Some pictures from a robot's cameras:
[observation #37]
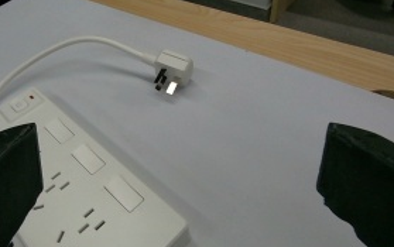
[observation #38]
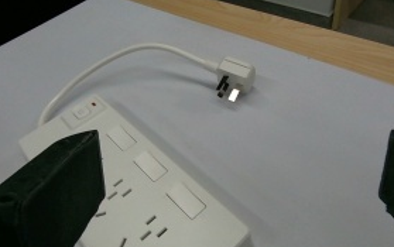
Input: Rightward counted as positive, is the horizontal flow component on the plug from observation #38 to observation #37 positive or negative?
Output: negative
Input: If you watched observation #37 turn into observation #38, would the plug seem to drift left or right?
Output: right
